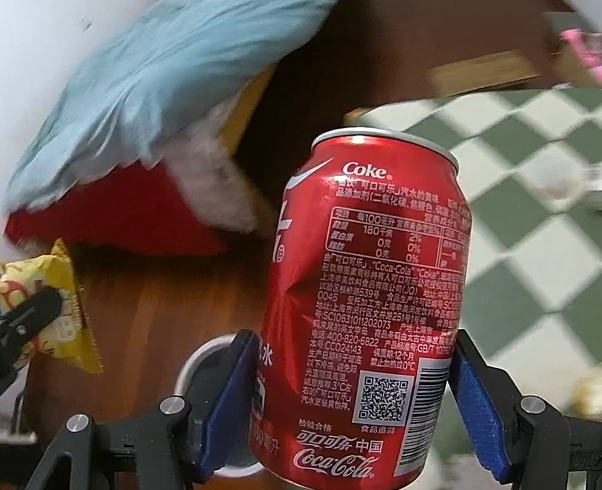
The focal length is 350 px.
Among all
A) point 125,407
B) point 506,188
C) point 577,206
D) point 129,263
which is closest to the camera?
point 577,206

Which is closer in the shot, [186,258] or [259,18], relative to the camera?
[259,18]

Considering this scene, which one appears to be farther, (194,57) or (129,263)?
(129,263)

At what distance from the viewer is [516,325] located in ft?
0.821

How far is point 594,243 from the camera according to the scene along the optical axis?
242 mm

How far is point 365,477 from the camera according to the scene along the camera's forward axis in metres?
0.082

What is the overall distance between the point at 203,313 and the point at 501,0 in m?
1.938

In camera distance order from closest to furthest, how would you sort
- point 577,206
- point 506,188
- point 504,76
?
1. point 577,206
2. point 506,188
3. point 504,76

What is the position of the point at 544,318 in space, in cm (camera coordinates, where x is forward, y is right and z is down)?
(24.0, 20.5, 6.4)

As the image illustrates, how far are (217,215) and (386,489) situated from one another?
0.757 m

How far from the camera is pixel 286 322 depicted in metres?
0.092

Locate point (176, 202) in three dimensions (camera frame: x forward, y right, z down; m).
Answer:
(0.811, -0.307, -0.102)

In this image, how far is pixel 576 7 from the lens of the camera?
0.863 meters

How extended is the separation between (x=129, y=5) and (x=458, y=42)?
2268 mm

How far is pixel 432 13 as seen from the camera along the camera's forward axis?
4.453 ft

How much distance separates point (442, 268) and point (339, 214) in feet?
0.104

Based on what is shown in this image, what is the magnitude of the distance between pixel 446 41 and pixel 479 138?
1.148 meters

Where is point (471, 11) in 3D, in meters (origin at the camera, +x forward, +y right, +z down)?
(1.252, 0.773, -1.141)

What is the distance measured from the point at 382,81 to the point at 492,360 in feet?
3.896

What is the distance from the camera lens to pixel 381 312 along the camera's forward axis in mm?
86

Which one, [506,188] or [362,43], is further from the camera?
[362,43]

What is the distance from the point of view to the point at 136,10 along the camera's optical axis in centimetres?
195.0

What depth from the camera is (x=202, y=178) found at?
71.2cm
